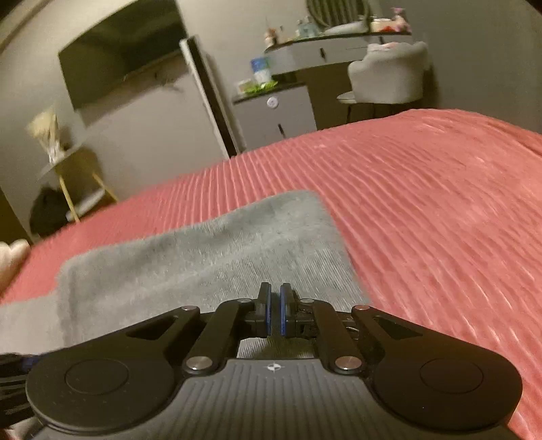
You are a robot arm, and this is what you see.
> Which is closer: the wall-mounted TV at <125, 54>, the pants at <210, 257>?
The pants.
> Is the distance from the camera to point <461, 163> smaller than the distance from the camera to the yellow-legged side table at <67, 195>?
Yes.
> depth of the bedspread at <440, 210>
Approximately 21 centimetres.
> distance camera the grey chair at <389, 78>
Approximately 96 centimetres.
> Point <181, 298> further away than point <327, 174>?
No.
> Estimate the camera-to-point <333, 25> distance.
Approximately 121 centimetres.
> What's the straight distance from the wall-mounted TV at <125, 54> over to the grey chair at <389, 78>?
Approximately 168 centimetres.
